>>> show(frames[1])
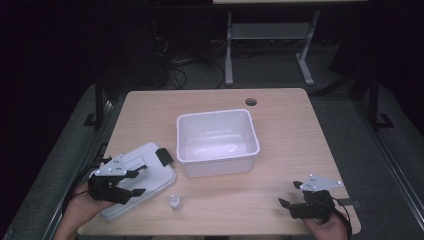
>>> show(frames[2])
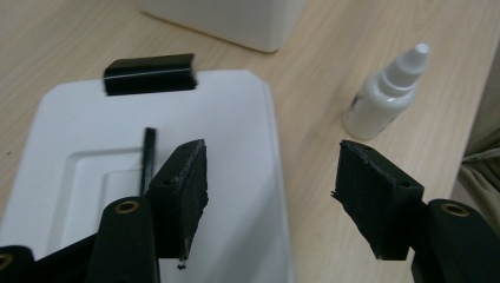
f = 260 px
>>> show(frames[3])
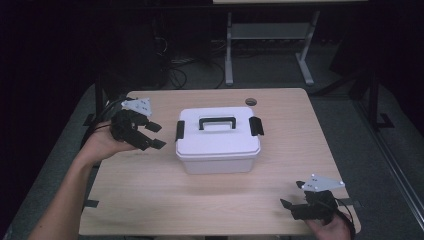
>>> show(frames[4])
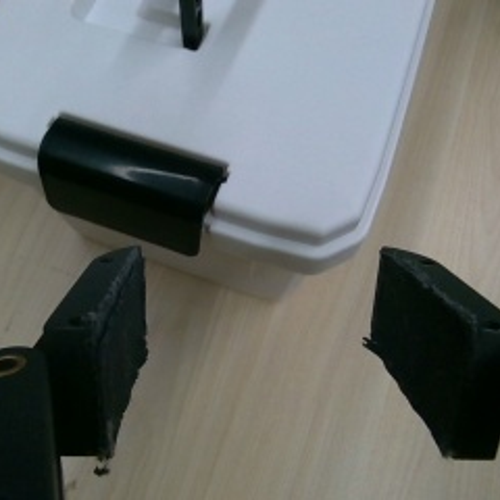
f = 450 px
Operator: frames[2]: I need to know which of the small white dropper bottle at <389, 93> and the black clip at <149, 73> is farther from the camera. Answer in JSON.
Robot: {"answer": "black clip"}
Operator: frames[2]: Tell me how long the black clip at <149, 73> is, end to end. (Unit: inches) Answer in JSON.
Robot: {"answer_in": 2.6}
